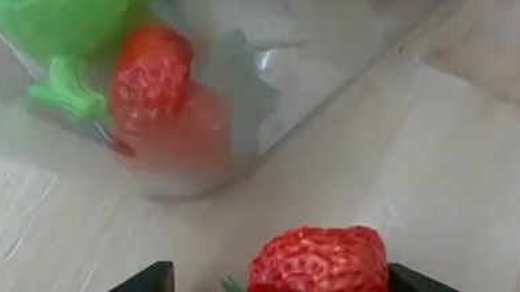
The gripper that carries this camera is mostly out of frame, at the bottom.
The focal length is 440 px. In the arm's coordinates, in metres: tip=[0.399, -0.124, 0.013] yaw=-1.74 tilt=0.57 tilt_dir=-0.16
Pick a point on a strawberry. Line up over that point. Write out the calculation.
Strawberry: at (322, 288)
Spot straight below the gripper: (278, 280)
Offset right in the image ≈ 0.006 m
Offset up in the image ≈ -0.002 m
Image right, in the arm's axes = (cos(yaw), sin(yaw)) = (cos(-1.74), sin(-1.74)) = (-0.168, -0.986)
Image up, in the arm's axes = (-sin(yaw), cos(yaw)) = (0.986, -0.168)
Move = offset right × image right + offset up × image up = 0.006 × (-0.168, -0.986) + (-0.002) × (0.986, -0.168) = (-0.003, -0.006) m
Goal = tip + move = (0.399, -0.124) + (-0.003, -0.006) = (0.396, -0.130) m
Distance to move = √((-0.003)² + (-0.006)²) = 0.007 m
Lined up already (within 0.02 m)? 0.007 < 0.02, so yes
